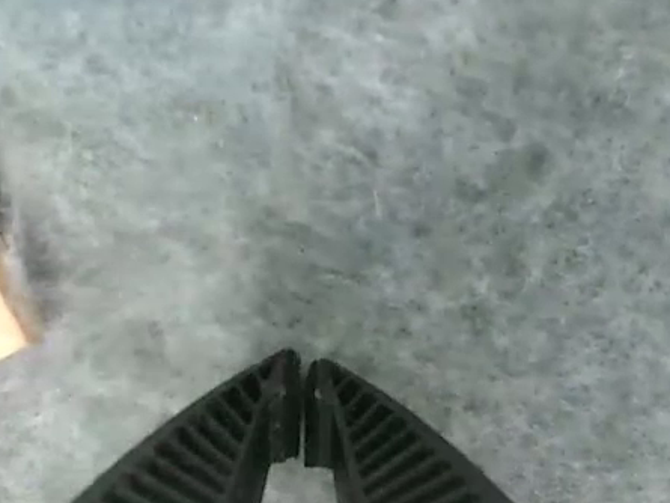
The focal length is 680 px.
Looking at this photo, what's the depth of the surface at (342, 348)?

12.7 cm from the camera.

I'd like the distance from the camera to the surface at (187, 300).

It's roughly 12.6 cm from the lens.

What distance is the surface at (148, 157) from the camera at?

The depth is 12.5 cm.

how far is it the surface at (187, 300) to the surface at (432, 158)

I'd say 5.2 cm.

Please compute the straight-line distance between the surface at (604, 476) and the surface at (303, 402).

About 6.0 cm apart.

